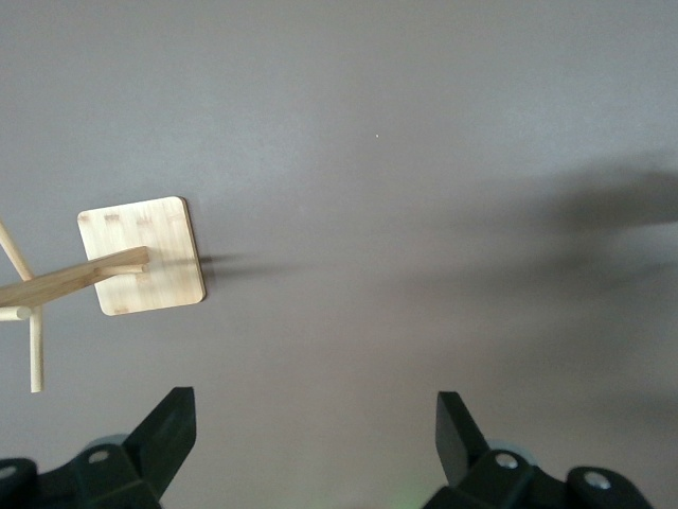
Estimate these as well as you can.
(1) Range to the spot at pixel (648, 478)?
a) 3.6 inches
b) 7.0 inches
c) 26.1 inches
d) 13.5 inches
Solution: c)
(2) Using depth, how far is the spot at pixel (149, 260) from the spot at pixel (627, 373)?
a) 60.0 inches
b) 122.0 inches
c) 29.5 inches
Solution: c)
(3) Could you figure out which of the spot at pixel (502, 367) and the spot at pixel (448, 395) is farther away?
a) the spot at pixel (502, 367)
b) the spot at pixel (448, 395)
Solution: a)
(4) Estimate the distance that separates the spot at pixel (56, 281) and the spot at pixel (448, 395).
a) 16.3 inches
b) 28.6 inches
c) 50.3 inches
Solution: a)
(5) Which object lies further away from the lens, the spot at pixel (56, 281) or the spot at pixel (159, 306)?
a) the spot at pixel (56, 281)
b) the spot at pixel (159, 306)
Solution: b)
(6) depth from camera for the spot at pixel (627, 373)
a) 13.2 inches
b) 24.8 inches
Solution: b)
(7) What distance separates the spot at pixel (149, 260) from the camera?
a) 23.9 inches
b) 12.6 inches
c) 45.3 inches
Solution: a)
